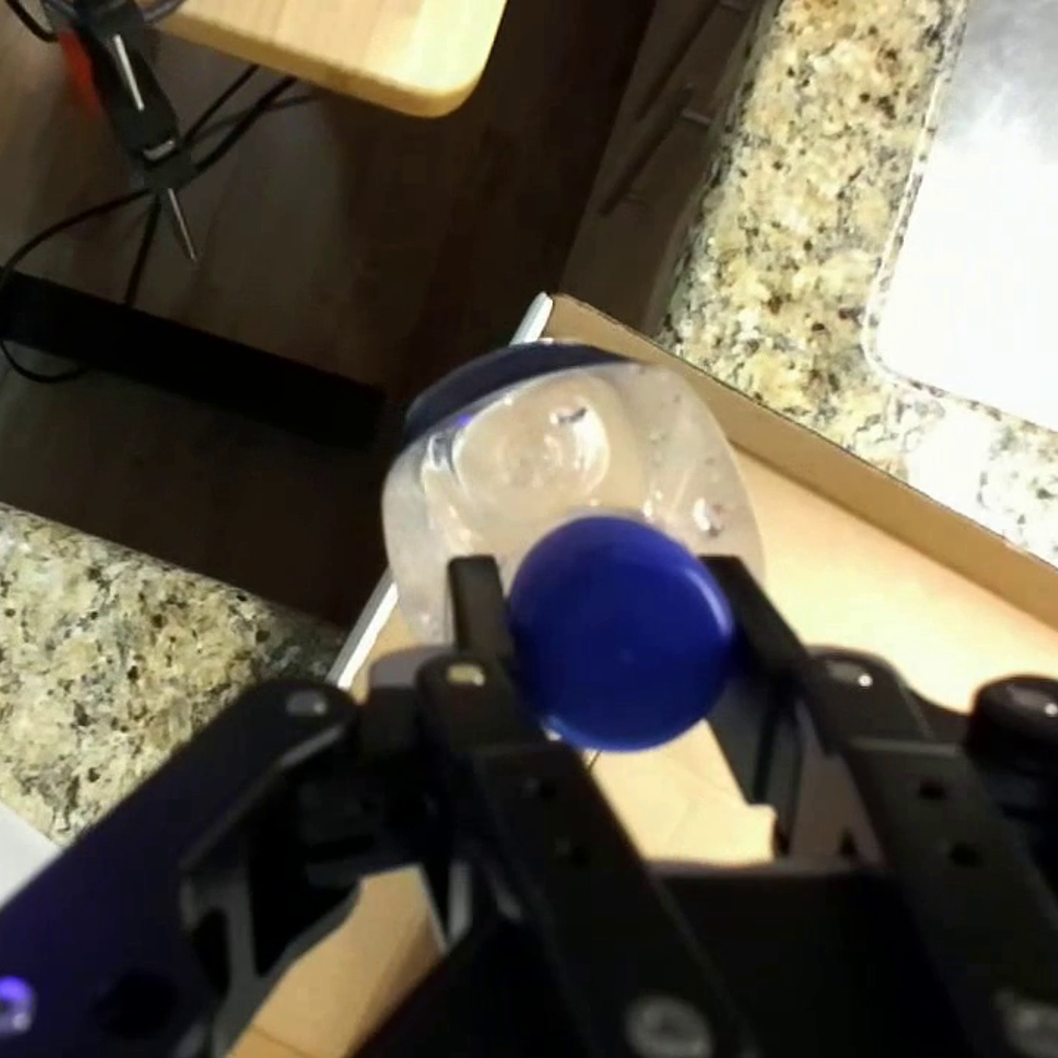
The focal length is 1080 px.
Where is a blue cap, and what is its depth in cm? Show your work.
Position in the image: (620, 619)
Edge pixels: (603, 516), (643, 748)
Apparent size = sqrt((643 - 603)^2 + (748 - 516)^2) = 235 px
Real size: about 3.3 cm
Distance = focal length * real size / apparent size = 1080 * 3.3 / 235 = 15.2 cm
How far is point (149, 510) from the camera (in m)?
1.231
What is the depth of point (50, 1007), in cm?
8.0
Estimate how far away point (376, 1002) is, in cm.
42.3
